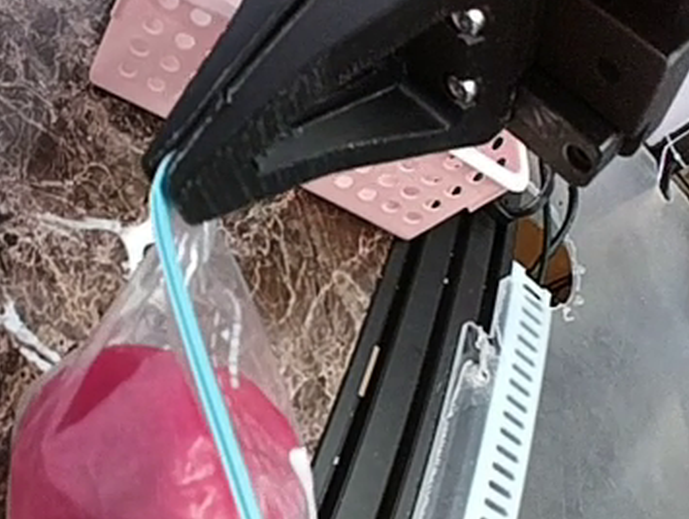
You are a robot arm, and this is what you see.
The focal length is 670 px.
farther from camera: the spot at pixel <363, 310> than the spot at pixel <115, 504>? Yes.
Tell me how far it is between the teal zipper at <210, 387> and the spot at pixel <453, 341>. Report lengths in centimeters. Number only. 26.9
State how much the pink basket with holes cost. Can't tell from the photo.
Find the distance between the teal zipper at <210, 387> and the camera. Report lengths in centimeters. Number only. 10.4
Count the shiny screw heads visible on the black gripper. Two screw heads.
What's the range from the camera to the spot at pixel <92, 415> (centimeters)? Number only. 12.3
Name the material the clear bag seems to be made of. Transparent plastic.
